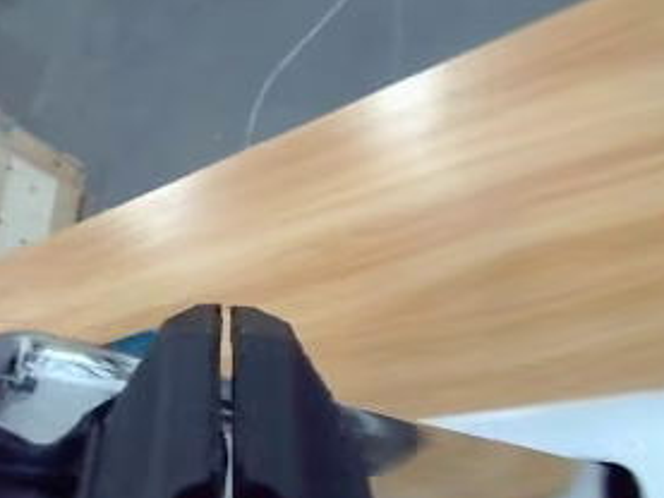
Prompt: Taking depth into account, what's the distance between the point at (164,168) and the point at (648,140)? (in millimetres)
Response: 1637

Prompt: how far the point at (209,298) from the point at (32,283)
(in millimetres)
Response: 269

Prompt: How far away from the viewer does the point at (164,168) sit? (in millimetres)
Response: 1950

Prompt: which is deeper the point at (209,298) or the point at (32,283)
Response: point at (32,283)

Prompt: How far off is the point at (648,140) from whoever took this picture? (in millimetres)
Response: 449

